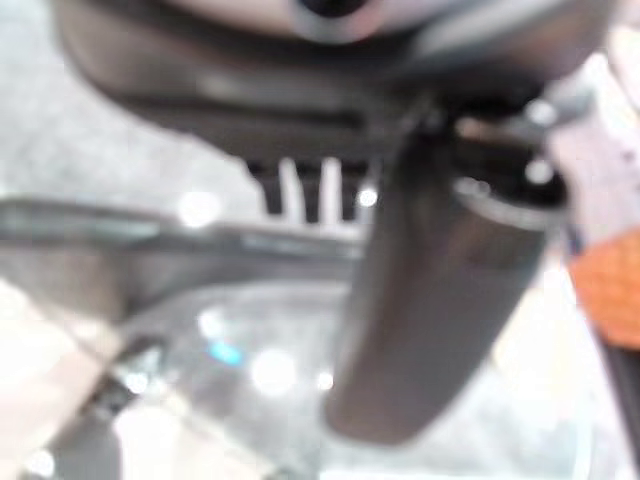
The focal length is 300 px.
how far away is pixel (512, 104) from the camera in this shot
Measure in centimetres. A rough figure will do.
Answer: Approximately 5 centimetres.
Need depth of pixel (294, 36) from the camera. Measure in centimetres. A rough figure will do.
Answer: Approximately 4 centimetres.
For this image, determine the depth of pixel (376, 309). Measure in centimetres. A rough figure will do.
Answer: Approximately 6 centimetres.
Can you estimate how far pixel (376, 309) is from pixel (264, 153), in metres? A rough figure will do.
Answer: Approximately 0.04 metres.
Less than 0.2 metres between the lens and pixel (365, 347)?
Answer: Yes.
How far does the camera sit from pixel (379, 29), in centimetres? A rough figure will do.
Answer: Approximately 4 centimetres.
